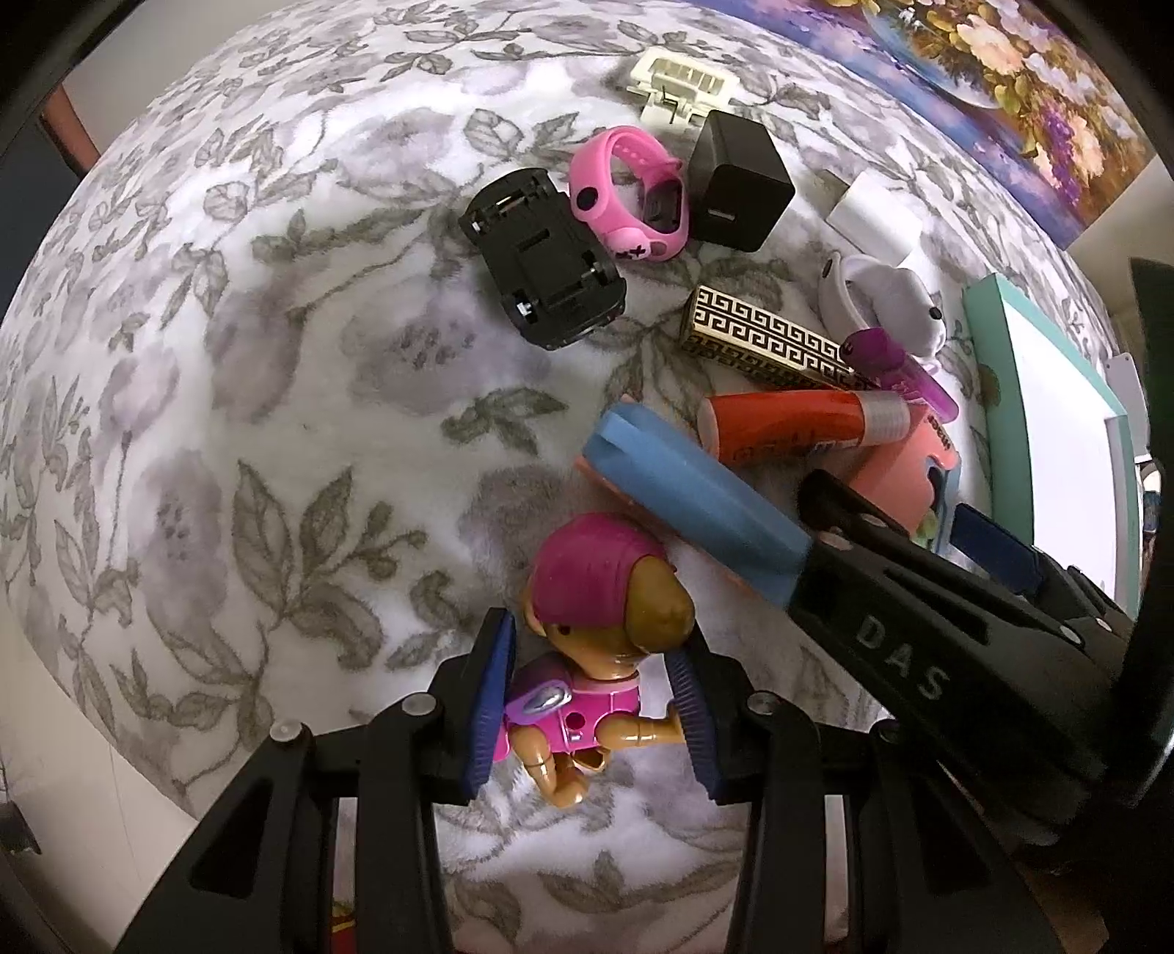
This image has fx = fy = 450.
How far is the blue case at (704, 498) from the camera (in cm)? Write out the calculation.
Physical span ≈ 1.9 cm
Edges: (678, 533), (727, 469)
Apparent span = sqrt((727 - 678)^2 + (533 - 469)^2) = 81 px
Distance from the camera = focal length * physical span / apparent span = 450 * 1.9 / 81 = 10.6 cm
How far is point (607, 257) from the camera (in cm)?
11.1
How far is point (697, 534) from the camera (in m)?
0.10
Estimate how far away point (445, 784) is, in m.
0.06
